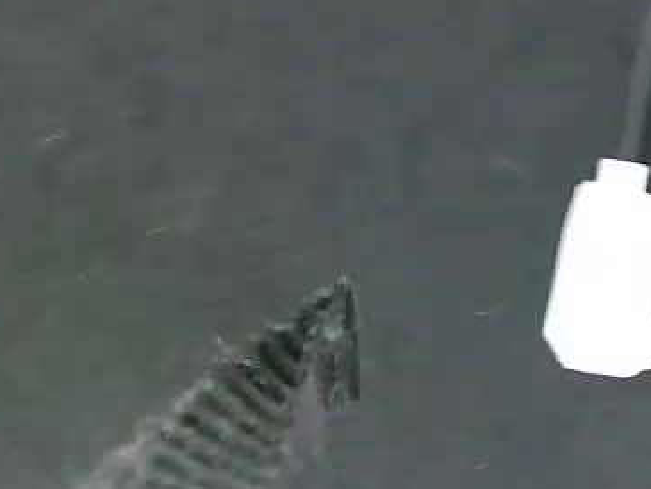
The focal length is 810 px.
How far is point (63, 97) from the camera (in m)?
0.23
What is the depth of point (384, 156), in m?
0.23
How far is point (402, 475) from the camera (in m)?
0.24
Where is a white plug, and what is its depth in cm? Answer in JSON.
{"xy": [610, 275], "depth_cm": 21.7}
